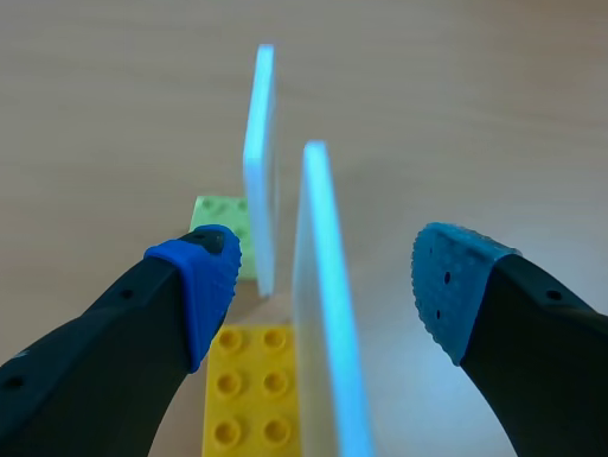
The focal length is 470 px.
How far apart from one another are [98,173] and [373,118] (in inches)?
6.88

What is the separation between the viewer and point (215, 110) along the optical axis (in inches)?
11.83

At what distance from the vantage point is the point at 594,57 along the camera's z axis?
1.250 feet

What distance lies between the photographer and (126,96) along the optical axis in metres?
0.30

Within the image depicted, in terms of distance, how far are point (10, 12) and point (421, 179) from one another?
1.119ft

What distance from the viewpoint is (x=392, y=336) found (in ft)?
0.70

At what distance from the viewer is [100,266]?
0.734ft

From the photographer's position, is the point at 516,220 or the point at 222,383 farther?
the point at 516,220

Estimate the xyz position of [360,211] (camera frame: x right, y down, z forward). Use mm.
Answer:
(31, -9, 258)

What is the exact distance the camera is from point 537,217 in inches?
10.50

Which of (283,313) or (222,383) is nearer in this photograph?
(222,383)

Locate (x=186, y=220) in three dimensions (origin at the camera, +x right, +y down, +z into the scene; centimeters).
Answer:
(-6.2, -0.4, 24.5)

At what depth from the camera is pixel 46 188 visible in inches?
9.88

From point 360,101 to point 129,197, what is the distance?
165 mm

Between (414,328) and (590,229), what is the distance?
128 millimetres

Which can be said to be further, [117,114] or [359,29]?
[359,29]

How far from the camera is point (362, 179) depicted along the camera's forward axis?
0.27 m
